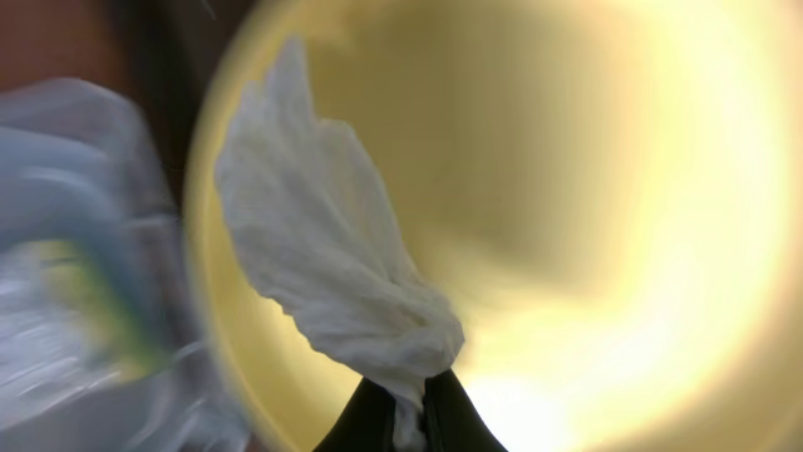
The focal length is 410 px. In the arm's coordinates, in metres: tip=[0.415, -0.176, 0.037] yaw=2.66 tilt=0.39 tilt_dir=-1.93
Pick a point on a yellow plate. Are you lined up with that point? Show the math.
Yellow plate: pixel (575, 126)
Spot straight below the gripper: (408, 322)
Offset right in the picture ≈ 0.050 m
Offset up in the picture ≈ 0.062 m
Picture right, in the arm's axes = (cos(yaw), sin(yaw)) = (cos(2.66), sin(2.66)) = (-0.886, 0.463)
Picture up, in the arm's axes = (-sin(yaw), cos(yaw)) = (-0.463, -0.886)
Move = offset right · picture right + offset up · picture up = 0.050 · (-0.886, 0.463) + 0.062 · (-0.463, -0.886) = (-0.073, -0.032) m
Goal = tip + move = (0.415, -0.176) + (-0.073, -0.032) = (0.342, -0.208) m
Length of the move = √((-0.073)² + (-0.032)²) = 0.080 m
Lined up (within 0.02 m)? 0.080 ≥ 0.02, so no
